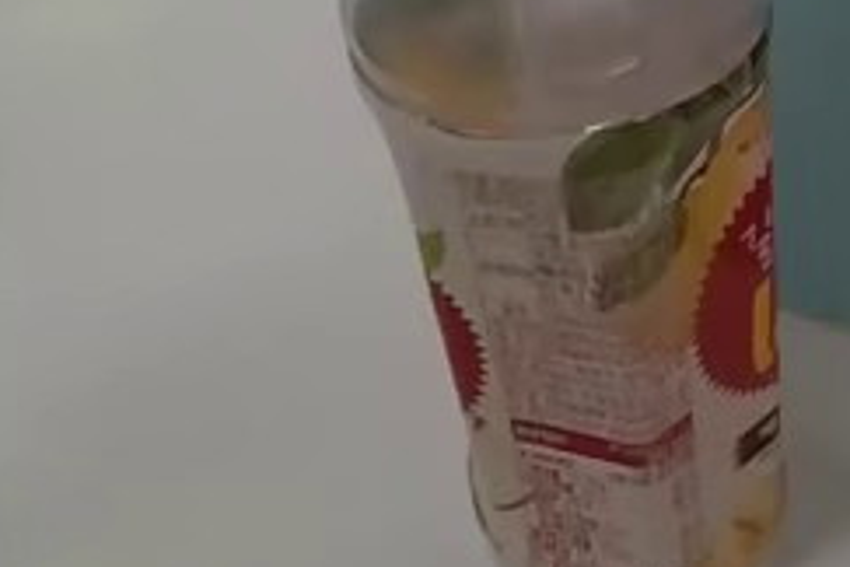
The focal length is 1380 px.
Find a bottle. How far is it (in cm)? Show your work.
Pixel: (571, 113)
Edge pixels: (390, 145), (767, 38)
Span in pixels = √((767 − 390)² + (145 − 38)²) = 392 px
Actual span ≈ 5.9 cm
Depth = focal length × actual span ÷ span in pixels = 1380 × 5.9 ÷ 392 = 20.8 cm
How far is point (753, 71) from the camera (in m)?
0.209
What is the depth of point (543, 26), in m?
0.192
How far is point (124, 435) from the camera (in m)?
0.350
